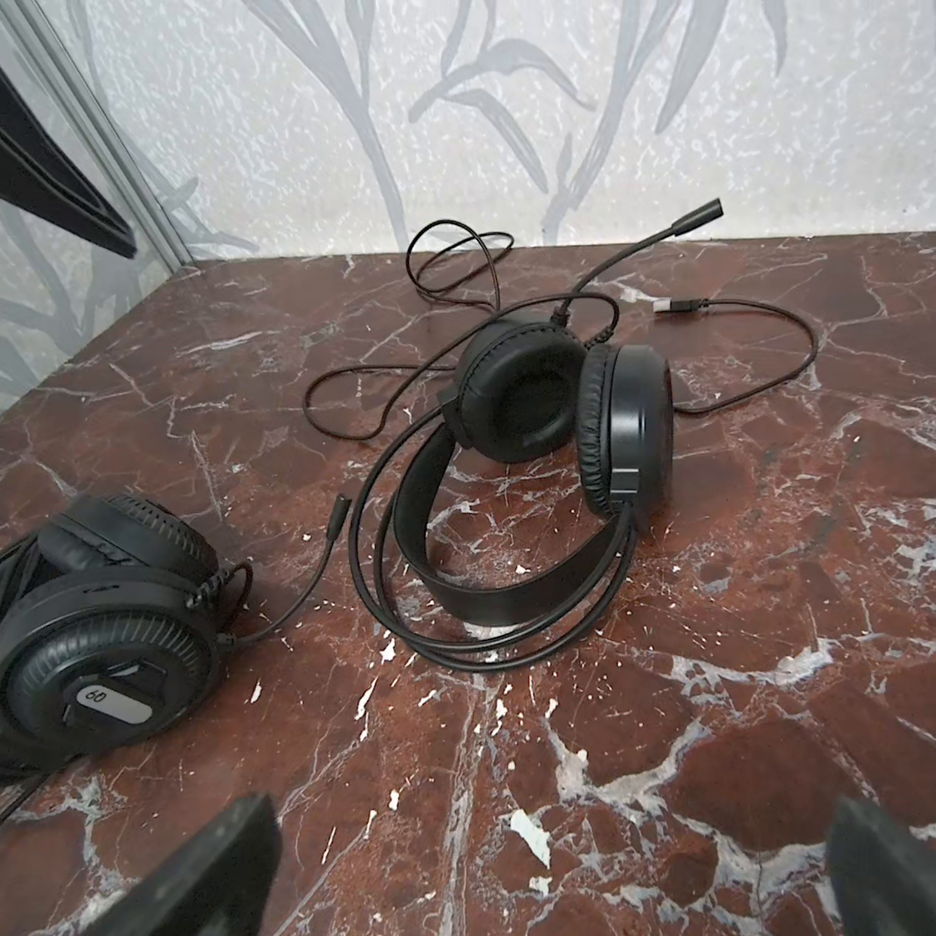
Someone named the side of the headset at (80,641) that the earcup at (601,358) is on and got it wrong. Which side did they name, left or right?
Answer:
left
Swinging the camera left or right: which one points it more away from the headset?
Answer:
right
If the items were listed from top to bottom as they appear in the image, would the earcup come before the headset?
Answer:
yes
